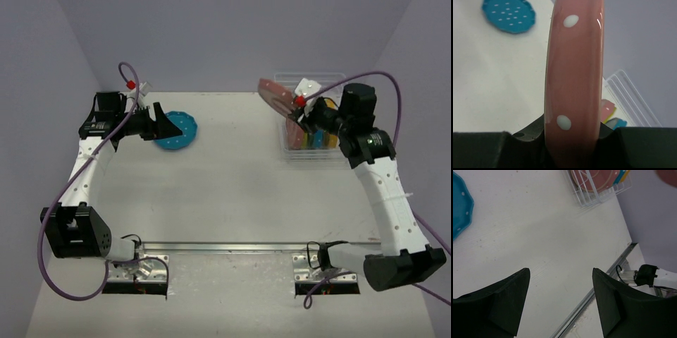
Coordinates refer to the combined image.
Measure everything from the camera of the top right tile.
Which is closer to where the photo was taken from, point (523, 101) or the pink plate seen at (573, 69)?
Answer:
pink plate seen at (573, 69)
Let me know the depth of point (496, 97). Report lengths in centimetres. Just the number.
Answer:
46.0
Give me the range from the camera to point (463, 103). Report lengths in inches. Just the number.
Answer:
16.5
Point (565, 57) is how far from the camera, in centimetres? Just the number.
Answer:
6.8
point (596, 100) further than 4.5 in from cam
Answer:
nope
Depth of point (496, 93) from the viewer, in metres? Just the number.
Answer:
0.464
